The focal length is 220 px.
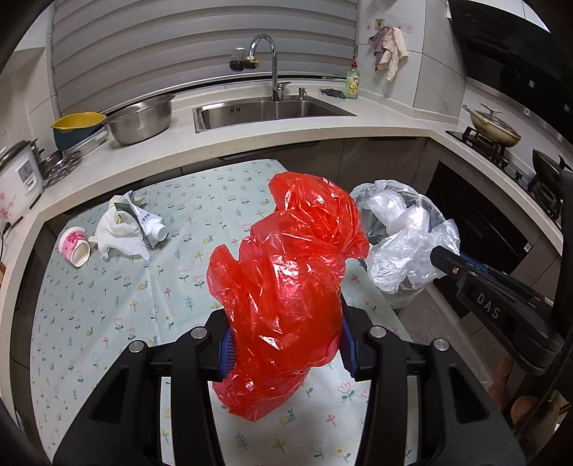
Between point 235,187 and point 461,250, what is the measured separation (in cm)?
102.3

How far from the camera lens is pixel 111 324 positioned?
233mm

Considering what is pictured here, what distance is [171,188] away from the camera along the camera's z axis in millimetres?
474

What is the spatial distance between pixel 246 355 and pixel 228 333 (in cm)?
1.6

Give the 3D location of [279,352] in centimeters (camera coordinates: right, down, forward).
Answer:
(-0.4, 5.0, 8.3)

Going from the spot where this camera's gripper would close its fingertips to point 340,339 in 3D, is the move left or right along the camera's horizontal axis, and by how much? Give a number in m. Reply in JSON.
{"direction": "right", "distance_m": 0.025}

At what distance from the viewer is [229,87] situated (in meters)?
0.876

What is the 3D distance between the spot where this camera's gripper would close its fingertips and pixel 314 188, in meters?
0.065

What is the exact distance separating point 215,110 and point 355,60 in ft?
2.981

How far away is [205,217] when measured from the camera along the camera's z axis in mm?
397

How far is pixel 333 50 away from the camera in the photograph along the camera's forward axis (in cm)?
91.8

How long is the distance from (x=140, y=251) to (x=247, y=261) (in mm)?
324

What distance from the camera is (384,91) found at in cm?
92.8

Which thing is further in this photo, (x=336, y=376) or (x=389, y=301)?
(x=389, y=301)

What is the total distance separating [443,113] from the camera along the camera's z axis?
91.4 cm

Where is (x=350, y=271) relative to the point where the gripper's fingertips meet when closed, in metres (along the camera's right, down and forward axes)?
(0.093, 0.022, 0.185)

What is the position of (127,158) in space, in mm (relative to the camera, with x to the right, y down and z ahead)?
(-446, -208, 471)

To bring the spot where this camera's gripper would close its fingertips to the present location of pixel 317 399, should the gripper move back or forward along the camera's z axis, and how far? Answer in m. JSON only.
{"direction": "forward", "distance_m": 0.059}

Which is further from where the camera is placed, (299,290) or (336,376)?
(336,376)

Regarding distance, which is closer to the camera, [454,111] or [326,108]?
[326,108]

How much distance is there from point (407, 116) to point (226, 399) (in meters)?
1.186

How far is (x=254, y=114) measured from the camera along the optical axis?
927mm

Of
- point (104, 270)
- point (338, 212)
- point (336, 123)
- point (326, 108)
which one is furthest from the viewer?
point (326, 108)

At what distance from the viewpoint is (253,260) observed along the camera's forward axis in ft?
0.339

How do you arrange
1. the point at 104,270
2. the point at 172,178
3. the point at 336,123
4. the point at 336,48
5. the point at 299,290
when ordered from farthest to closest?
the point at 336,48, the point at 336,123, the point at 172,178, the point at 104,270, the point at 299,290

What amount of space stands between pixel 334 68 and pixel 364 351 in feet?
4.605

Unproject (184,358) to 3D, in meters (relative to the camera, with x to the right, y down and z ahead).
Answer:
(-0.035, 0.043, 0.061)
